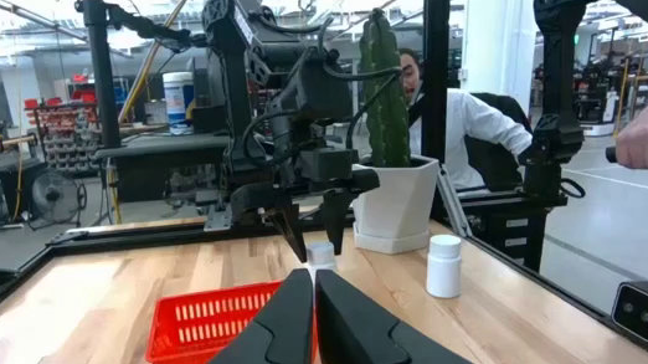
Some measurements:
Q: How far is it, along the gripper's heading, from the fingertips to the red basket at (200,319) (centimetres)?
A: Approx. 25 cm.
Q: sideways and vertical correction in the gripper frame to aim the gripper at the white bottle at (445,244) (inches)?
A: You'd move 7 in to the right and 5 in down.
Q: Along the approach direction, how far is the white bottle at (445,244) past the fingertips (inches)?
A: Looks like 14 in.
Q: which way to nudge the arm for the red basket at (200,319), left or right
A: Hmm, left.
